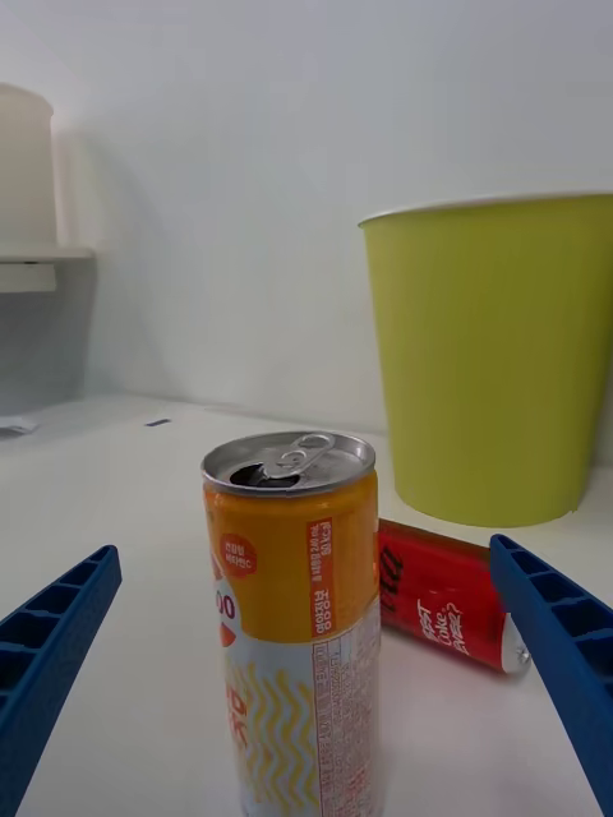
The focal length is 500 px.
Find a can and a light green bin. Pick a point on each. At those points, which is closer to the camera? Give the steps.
Can: pixel (294, 554), depth ≈ 12.9 cm
Light green bin: pixel (494, 352), depth ≈ 33.2 cm
Comparison: 12.9 < 33.2
Answer: can
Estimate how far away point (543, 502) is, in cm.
36.6
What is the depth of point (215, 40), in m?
0.60
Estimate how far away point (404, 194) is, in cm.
51.3
